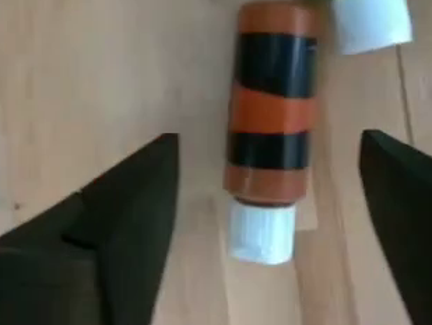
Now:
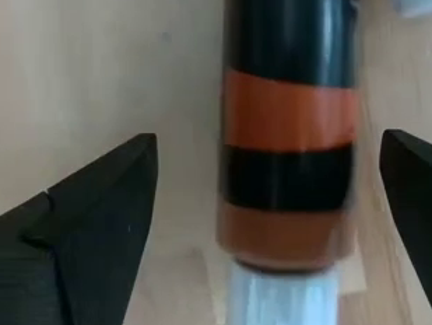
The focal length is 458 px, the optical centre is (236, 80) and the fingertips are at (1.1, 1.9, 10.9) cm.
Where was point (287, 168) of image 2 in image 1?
[267, 144]
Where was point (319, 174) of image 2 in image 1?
[287, 148]
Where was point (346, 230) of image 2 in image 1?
[302, 182]
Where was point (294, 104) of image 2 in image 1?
[274, 106]
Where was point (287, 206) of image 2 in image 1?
[266, 166]
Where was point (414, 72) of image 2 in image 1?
[356, 85]
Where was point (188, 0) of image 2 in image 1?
[211, 35]
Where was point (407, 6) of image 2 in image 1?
[346, 49]
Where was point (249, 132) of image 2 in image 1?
[246, 122]
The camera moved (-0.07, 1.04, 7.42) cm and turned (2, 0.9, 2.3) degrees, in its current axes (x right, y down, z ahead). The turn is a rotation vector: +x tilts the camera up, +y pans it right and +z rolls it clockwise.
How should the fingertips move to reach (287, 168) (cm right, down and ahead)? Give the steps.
In image 1: (267, 144)
Lens distortion: small
Corrected for the turn = (267, 144) rotated by (-2, -0.9, -2.3) degrees = (263, 159)
Disparity in x = 263 - 287 = -24 px
Pixels from centre = 263 - 236 = 27 px
Depth = (focal length × move right - pixels from centre × move ahead) / disparity = (458 × (-0.07) - 27 × 7.42) / (-24) = (-32.06 - 200.34) / (-24) = -232.4 / (-24) = 9.7 cm
Right of the camera = (x - centre x) × depth / focal length = (287 - 236) × 9.7 / 458 = 1.1 cm
Down from the camera = (y - centre y) × depth / focal length = (168 - 80) × 9.7 / 458 = 1.9 cm
Offset = (right, down, depth) - fingertips = (1.1, 1.9, 9.7) - (1.1, 1.9, 10.9) = (0.0, 0.0, -1.2) cm
Between the fingers? yes
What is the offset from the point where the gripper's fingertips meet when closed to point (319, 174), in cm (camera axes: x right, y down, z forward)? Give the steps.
In image 1: (287, 148)
Lens distortion: small
Corrected for the turn = (287, 148) rotated by (-2, -0.9, -2.3) degrees = (283, 162)
Disparity in x = 283 - 319 = -36 px
Pixels from centre = 283 - 236 = 47 px
Depth = (focal length × move right - pixels from centre × move ahead) / disparity = (458 × (-0.07) - 47 × 7.42) / (-36) = (-32.06 - 348.74) / (-36) = -380.8 / (-36) = 10.6 cm
Right of the camera = (x - centre x) × depth / focal length = (319 - 236) × 10.6 / 458 = 1.9 cm
Down from the camera = (y - centre y) × depth / focal length = (174 - 80) × 10.6 / 458 = 2.2 cm
Offset = (right, down, depth) - fingertips = (1.9, 2.2, 10.6) - (1.1, 1.9, 10.9) = (0.8, 0.3, -0.3) cm
Between the fingers? yes
